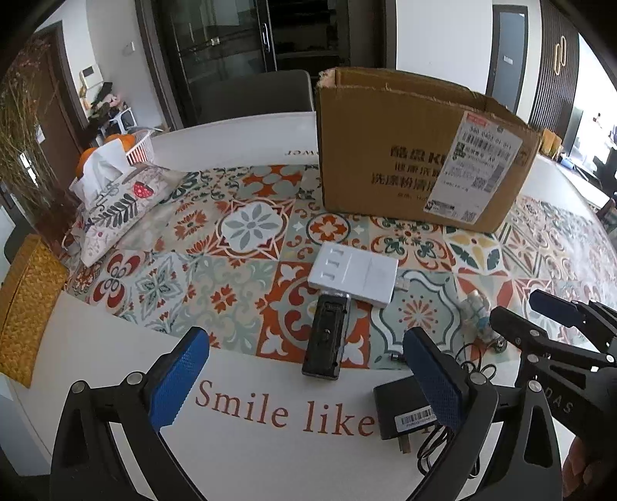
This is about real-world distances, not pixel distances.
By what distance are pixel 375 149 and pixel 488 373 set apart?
0.771 feet

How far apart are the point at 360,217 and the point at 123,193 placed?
14.02 inches

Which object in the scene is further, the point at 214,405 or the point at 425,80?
the point at 425,80

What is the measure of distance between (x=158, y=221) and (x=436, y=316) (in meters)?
0.386

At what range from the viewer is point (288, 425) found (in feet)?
0.494

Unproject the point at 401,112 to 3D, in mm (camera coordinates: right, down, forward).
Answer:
(82, -128, 162)

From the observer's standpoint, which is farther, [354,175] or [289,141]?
[289,141]

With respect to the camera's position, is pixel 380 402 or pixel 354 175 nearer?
pixel 380 402

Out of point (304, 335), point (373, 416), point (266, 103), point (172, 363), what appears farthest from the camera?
point (266, 103)

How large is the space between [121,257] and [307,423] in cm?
33.0

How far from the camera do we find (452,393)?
0.059 metres

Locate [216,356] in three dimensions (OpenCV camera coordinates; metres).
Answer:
(-0.079, 0.083, 0.188)

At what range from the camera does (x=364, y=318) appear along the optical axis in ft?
0.656

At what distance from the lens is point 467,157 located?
174 millimetres

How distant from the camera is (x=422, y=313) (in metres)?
0.196

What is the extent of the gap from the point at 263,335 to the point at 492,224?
29.5 cm

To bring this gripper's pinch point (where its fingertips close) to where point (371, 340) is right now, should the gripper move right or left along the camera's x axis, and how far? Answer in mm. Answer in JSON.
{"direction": "right", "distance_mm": 56}

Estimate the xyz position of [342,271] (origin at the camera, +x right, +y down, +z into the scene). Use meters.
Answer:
(0.033, 0.008, 0.212)

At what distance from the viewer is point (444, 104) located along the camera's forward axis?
142 mm

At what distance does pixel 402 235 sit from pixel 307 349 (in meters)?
0.167

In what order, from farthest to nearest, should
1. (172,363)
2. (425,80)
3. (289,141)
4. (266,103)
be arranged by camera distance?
(266,103)
(289,141)
(425,80)
(172,363)

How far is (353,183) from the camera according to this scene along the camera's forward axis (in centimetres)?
23.8

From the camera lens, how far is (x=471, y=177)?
190mm

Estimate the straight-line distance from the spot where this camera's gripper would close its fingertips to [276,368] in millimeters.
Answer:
76

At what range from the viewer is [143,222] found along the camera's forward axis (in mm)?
317

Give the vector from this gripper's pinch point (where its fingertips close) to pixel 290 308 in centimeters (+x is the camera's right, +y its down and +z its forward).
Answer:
(-1.4, 0.7, 8.2)

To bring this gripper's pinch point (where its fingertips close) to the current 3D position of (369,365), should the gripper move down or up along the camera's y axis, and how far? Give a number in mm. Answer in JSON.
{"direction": "down", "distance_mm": 49}
